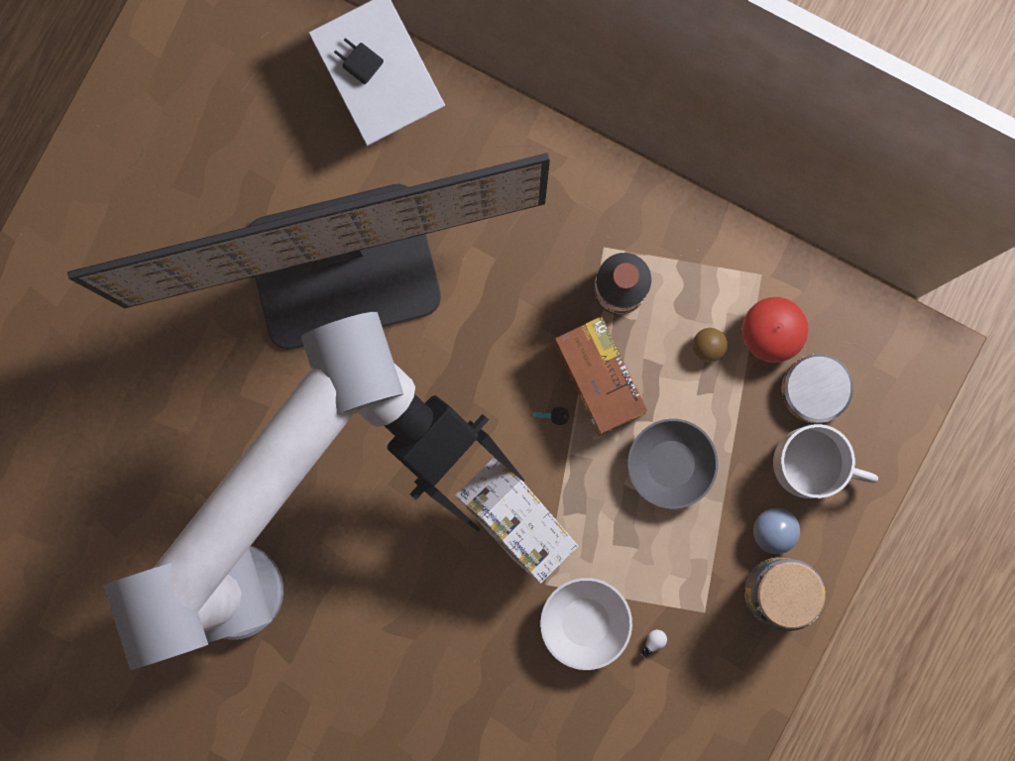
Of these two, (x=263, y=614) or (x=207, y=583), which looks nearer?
(x=207, y=583)

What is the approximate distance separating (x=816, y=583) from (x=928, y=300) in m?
1.151

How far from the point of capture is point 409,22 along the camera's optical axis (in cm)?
349.8

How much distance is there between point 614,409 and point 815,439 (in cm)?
26.5

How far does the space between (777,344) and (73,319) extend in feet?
2.864

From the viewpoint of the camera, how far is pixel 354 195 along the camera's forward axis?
265.2 centimetres

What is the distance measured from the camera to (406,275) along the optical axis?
264.5cm

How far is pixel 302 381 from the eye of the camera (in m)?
2.353

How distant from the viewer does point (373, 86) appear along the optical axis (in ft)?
8.489

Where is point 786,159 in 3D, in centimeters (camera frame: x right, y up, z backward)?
(40.2, 31.9, -305.9)

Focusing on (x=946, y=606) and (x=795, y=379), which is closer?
(x=795, y=379)

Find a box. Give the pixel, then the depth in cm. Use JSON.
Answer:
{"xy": [600, 376], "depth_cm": 257.2}

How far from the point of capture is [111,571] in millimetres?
2633

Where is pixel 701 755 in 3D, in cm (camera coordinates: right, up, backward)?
(23.9, -46.2, -261.7)

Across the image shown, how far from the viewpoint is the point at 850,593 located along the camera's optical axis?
2.629 metres

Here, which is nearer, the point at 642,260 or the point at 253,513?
the point at 253,513

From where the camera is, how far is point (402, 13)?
3457mm

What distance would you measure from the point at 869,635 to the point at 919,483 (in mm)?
265
